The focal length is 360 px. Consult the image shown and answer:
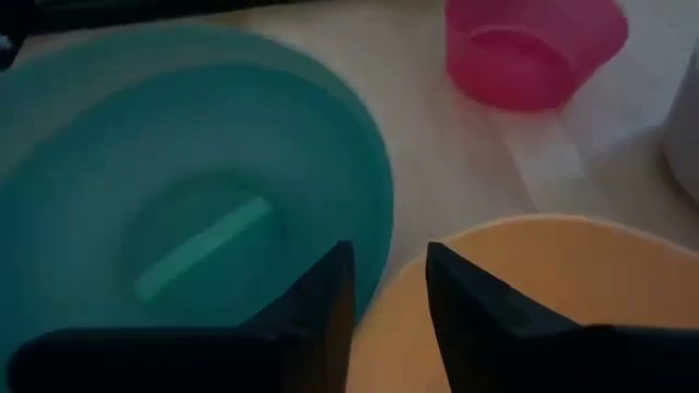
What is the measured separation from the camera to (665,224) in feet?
0.680

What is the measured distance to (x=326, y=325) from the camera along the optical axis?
0.198ft

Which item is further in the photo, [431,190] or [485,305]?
[431,190]

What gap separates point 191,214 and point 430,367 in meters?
0.155

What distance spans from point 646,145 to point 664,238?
0.070 m

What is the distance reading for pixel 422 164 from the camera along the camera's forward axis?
236 mm

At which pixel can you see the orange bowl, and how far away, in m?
(524, 272), 0.155 m

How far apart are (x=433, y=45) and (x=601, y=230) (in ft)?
0.705

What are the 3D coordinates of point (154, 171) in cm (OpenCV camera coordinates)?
(-12.0, -1.6, 21.4)

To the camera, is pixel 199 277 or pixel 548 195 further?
pixel 548 195

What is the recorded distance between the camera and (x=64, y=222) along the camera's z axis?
7.60 inches

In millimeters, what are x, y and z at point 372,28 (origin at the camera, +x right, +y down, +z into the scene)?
(19, -150, 313)

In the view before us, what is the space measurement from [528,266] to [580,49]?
0.667ft

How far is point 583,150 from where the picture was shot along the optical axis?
0.237m

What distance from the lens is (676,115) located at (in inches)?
7.82

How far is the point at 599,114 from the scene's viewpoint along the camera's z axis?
0.829 feet

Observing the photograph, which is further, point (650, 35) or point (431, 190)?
point (650, 35)

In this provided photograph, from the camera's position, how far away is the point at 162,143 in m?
0.215
